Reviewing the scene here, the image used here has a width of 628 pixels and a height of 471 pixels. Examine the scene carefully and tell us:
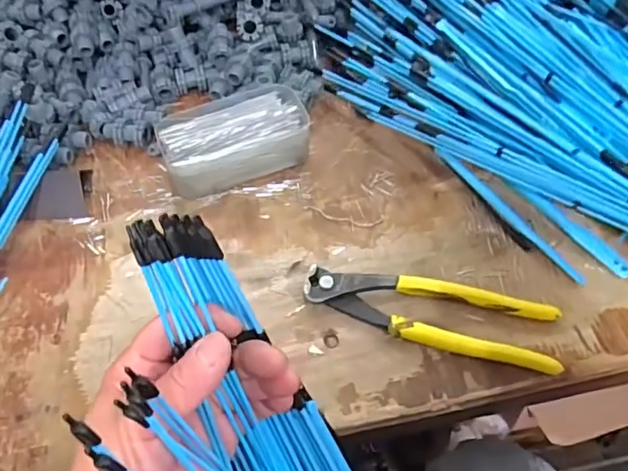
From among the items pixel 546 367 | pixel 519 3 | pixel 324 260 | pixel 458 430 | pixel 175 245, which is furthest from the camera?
pixel 458 430

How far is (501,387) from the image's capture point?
0.345m

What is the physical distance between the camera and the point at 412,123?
1.469 ft

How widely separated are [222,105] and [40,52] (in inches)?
7.22

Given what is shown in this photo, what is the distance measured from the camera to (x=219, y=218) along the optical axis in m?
0.418

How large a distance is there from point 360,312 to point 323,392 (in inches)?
2.38

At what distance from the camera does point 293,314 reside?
374 mm

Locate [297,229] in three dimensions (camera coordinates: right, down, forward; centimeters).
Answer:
(-1.3, -0.4, 41.2)

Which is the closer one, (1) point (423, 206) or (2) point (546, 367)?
(2) point (546, 367)

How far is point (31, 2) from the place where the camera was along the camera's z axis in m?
0.492

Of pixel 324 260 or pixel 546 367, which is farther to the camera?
pixel 324 260

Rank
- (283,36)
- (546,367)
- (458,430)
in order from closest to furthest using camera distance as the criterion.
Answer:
1. (546,367)
2. (283,36)
3. (458,430)

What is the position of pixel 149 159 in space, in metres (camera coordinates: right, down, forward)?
(-0.141, -0.065, 0.454)

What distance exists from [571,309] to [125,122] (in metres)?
0.372

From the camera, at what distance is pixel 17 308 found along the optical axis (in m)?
0.371

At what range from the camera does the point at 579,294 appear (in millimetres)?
382

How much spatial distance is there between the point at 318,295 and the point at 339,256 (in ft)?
0.147

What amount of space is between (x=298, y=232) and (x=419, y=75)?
175mm

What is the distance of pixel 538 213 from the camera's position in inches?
16.39

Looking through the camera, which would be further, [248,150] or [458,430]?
[458,430]

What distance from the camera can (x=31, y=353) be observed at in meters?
0.353

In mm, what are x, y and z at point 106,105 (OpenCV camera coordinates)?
(-182, -114, 464)

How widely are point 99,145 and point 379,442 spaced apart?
22.75 inches
